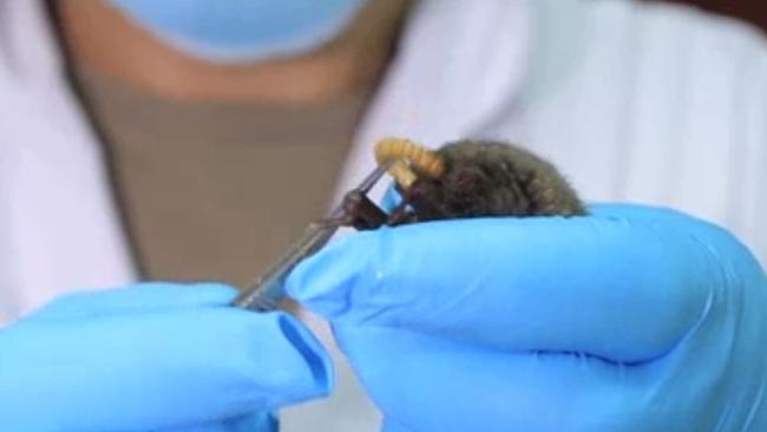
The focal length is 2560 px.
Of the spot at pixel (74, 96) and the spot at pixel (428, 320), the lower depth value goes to the spot at pixel (428, 320).
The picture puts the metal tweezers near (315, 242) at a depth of 44 centimetres.
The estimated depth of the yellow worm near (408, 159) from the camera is 44 centimetres.
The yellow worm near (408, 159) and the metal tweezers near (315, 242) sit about 2 centimetres from each other.
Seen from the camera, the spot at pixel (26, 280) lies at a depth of 54 centimetres.
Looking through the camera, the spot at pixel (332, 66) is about 55 centimetres away.
